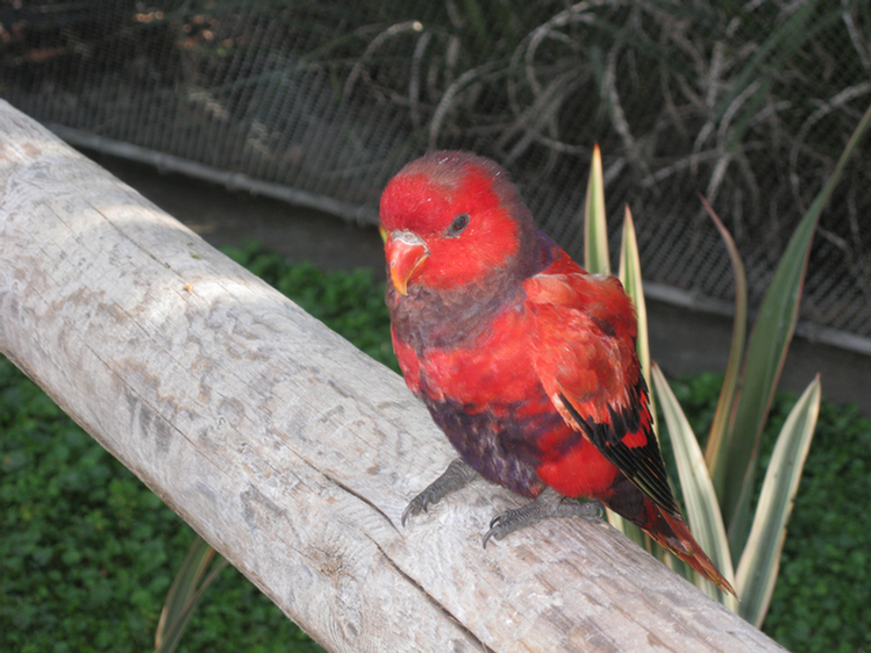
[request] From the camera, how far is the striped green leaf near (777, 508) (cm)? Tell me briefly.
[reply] The camera is 50.7cm from the striped green leaf near (777, 508).
